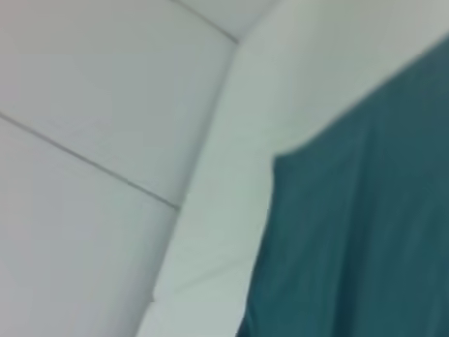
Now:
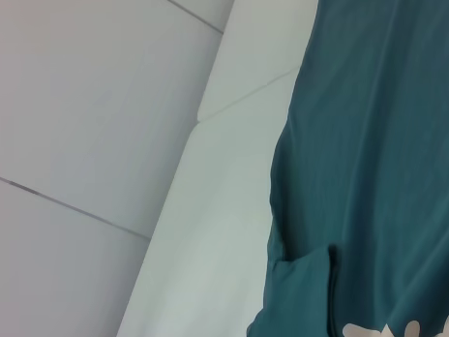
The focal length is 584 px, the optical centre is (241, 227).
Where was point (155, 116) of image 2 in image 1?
[108, 295]
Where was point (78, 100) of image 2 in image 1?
[25, 282]
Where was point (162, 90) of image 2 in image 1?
[116, 267]
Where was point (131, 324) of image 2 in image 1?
out of view
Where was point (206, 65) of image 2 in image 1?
[163, 240]
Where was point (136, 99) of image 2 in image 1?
[89, 277]
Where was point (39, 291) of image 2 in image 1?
out of view
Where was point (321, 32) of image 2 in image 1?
[277, 220]
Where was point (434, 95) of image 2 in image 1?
[401, 304]
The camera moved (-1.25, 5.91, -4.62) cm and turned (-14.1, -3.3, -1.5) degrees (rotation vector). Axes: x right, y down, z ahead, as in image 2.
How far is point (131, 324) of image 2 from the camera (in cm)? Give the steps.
Same point in image 1: out of view, so can't triangulate
Depth: about 90.6 cm
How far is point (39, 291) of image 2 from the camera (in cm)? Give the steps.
Same point in image 1: out of view, so can't triangulate
Depth: about 96.5 cm
